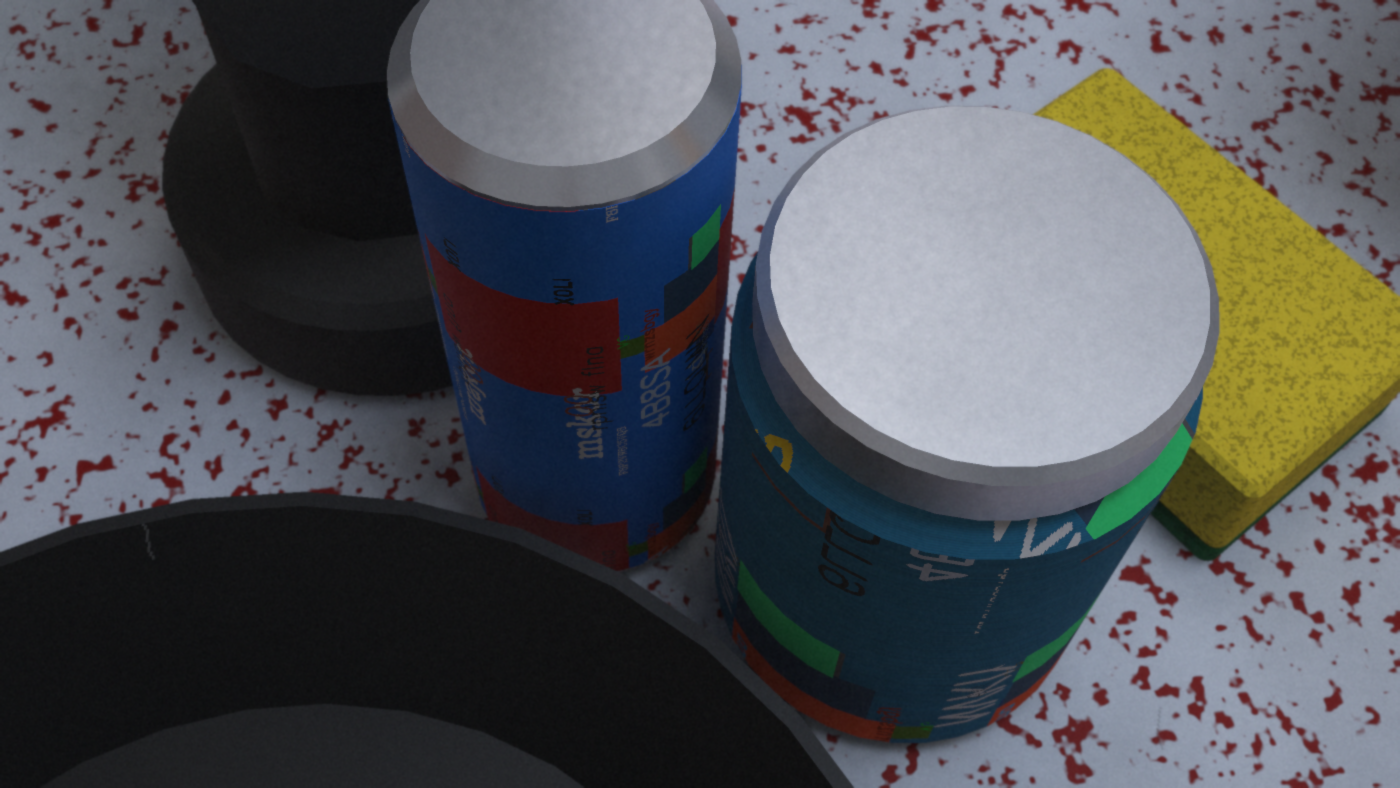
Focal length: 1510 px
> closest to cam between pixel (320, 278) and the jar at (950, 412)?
Going with the jar at (950, 412).
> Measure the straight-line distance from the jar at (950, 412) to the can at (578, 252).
My estimate is 5.9 cm.
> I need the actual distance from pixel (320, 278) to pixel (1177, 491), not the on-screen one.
They're about 18.8 cm apart.
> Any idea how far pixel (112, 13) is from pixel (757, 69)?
Estimated: 17.4 cm.
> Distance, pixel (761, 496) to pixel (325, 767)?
About 11.2 cm apart.
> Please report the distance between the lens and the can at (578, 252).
Depth: 22.2 cm.
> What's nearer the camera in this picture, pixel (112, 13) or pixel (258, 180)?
It's pixel (258, 180).
